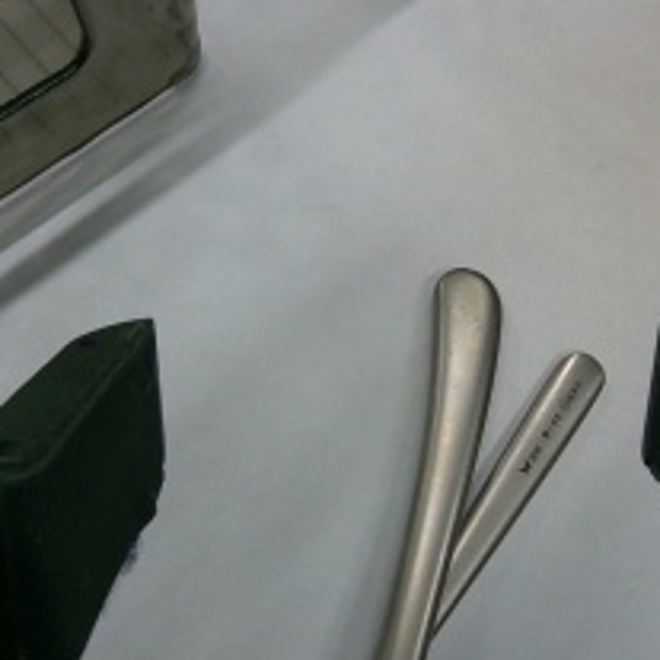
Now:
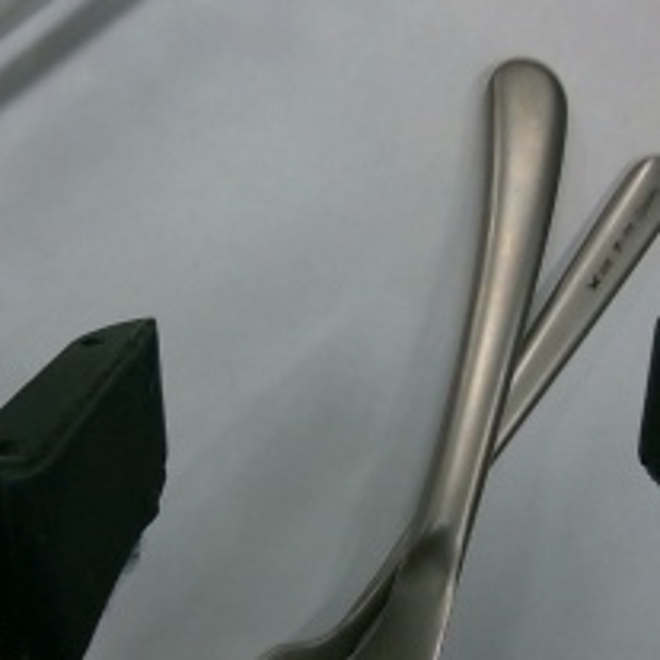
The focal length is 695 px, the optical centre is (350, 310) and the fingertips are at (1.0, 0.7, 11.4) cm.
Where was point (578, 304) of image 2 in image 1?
[512, 486]
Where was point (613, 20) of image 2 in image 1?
[541, 235]
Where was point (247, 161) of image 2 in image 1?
[225, 352]
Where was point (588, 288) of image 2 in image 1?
[520, 472]
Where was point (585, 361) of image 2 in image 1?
[519, 537]
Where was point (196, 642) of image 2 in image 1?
out of view
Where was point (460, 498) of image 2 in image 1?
out of view
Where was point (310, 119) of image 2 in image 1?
[281, 316]
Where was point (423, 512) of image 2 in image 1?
out of view
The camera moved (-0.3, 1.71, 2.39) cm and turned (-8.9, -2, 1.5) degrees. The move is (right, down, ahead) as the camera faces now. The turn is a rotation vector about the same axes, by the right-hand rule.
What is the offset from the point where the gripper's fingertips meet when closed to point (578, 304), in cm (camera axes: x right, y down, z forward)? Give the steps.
Match in image 1: (512, 486)
Lens distortion: small
Without the rotation = (512, 486) rotated by (8.9, 2, -1.5) degrees = (536, 371)
Parallax in y = 371 - 304 = 67 px
Pixels from centre = 371 - 310 = 61 px
Depth = (focal length · move down - pixels from centre · move ahead) / parallax = (695 · 1.71 - 61 · 2.39) / 67 = (1188.45 - 145.79) / 67 = 1042.66 / 67 = 15.6 cm
Right of the camera = (x - centre x) · depth / focal length = (578 - 350) · 15.6 / 695 = 5.1 cm
Down from the camera = (y - centre y) · depth / focal length = (304 - 310) · 15.6 / 695 = -0.1 cm
From the fingertips = (right, down, depth) - fingertips = (5.1, -0.1, 15.6) - (1.0, 0.7, 11.4) = (4.1, -0.8, 4.2) cm
Between the fingers? no
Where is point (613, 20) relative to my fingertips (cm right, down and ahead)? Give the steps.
Match in image 1: (541, 235)
Lens distortion: small
Without the rotation = (541, 235) rotated by (8.9, 2, -1.5) degrees = (570, 116)
Parallax in y = 116 - 20 = 96 px
Pixels from centre = 116 - 310 = -194 px
Depth = (focal length · move down - pixels from centre · move ahead) / parallax = (695 · 1.71 - (-194) · 2.39) / 96 = (1188.45 - (-463.66)) / 96 = 1652.11 / 96 = 17.2 cm
Right of the camera = (x - centre x) · depth / focal length = (613 - 350) · 17.2 / 695 = 6.5 cm
Down from the camera = (y - centre y) · depth / focal length = (20 - 310) · 17.2 / 695 = -7.2 cm
From the fingertips = (right, down, depth) - fingertips = (6.5, -7.2, 17.2) - (1.0, 0.7, 11.4) = (5.5, -7.9, 5.8) cm
Between the fingers? no
